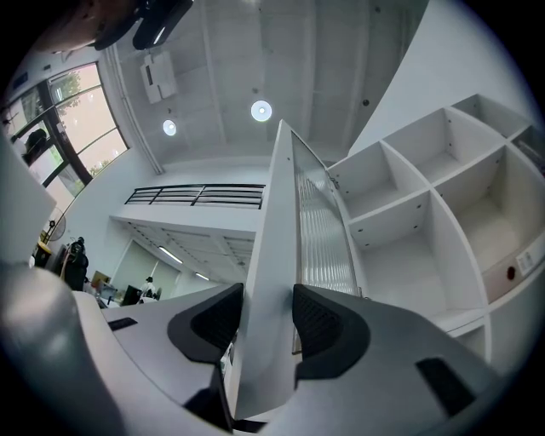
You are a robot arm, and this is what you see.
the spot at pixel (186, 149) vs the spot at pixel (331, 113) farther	the spot at pixel (186, 149)
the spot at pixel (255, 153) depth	3.6 m
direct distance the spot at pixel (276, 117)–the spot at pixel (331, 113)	1.7 m
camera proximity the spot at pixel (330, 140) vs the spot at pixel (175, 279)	the spot at pixel (330, 140)
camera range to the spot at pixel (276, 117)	3.2 m
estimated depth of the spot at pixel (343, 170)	0.5 m
